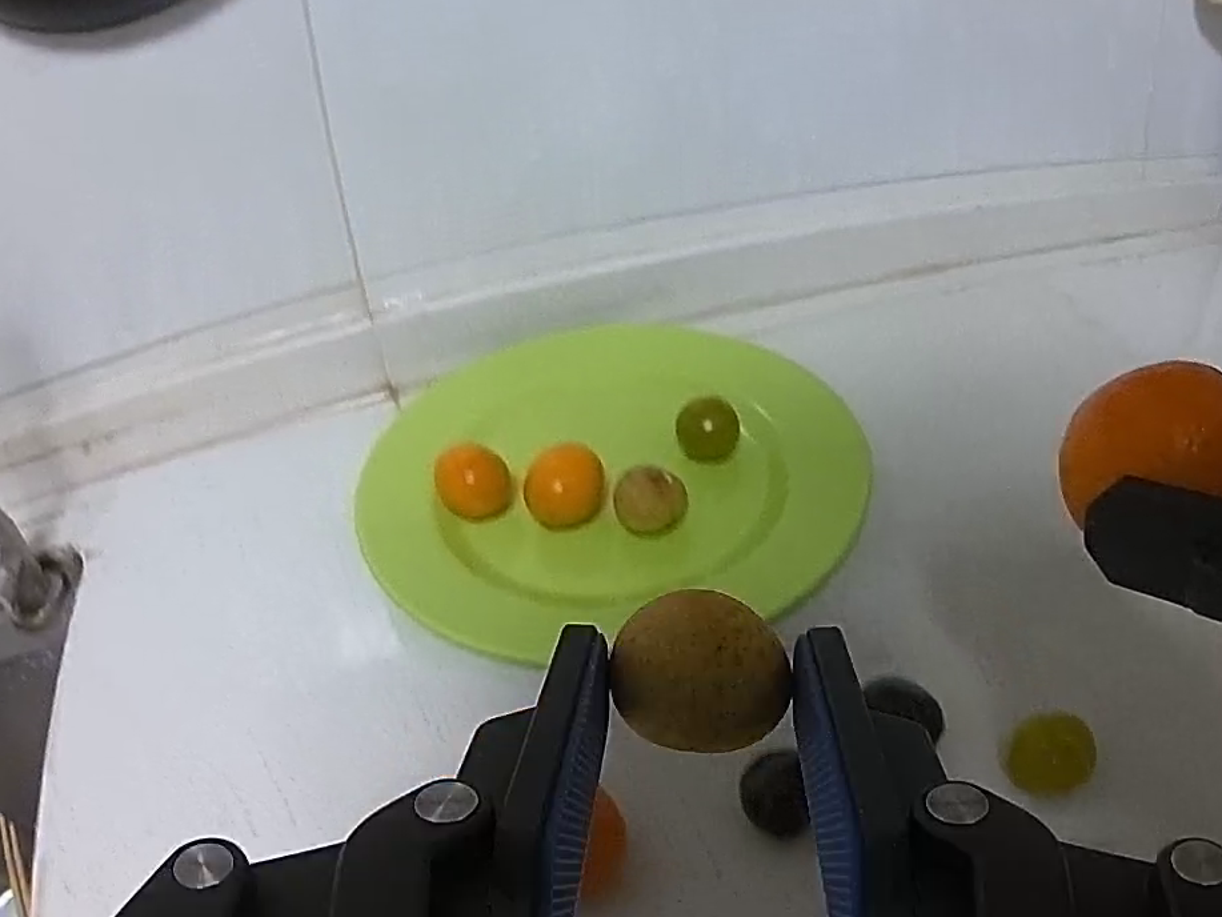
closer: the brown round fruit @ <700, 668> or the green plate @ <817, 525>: brown round fruit
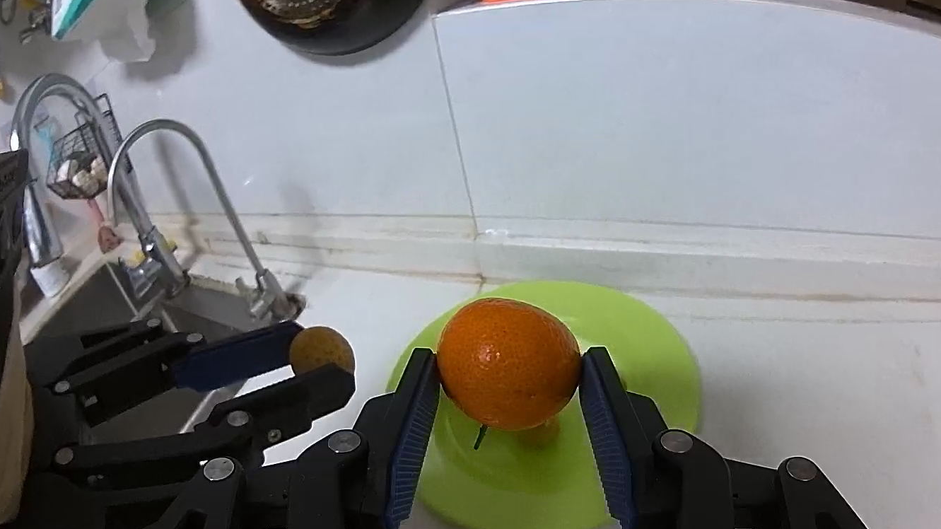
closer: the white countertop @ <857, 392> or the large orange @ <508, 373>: large orange
